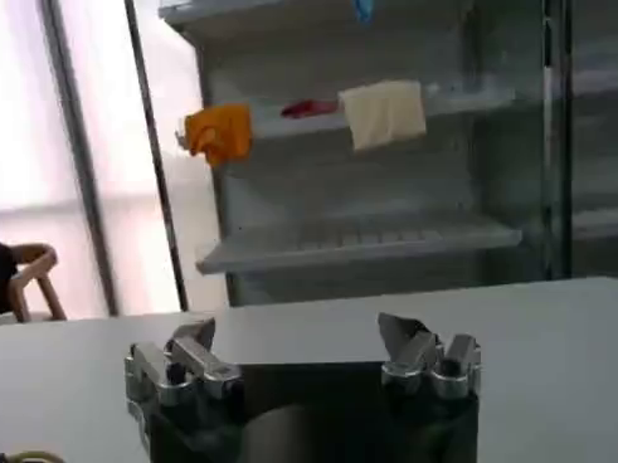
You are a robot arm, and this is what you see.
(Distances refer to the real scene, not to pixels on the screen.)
Between point (32, 245) and point (76, 191), the distance is 0.3 m.
Depth comparison of point (509, 347) and point (98, 235): the farther is point (98, 235).
The depth of point (239, 43) is 1.4 m.
From the lens, point (376, 242) is about 1.2 m away.
